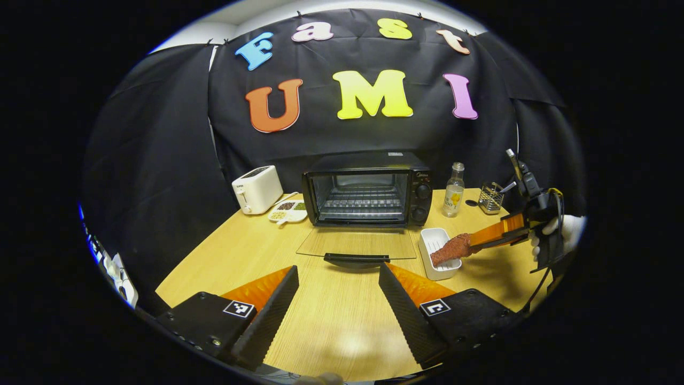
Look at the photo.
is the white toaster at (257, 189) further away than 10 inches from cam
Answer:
yep
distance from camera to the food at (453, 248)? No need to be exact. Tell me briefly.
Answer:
The food at (453, 248) is at a depth of 26 centimeters.
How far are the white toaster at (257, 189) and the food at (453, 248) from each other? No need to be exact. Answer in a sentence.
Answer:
The white toaster at (257, 189) and the food at (453, 248) sit about 62 centimeters from each other.
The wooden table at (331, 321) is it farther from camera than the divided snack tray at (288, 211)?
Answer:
nope
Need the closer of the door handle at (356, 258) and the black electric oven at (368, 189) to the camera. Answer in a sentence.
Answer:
Between the door handle at (356, 258) and the black electric oven at (368, 189), the lens is nearest to the door handle.
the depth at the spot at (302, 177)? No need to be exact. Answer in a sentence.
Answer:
From the viewpoint of this photo, the spot at (302, 177) is 43 centimeters away.
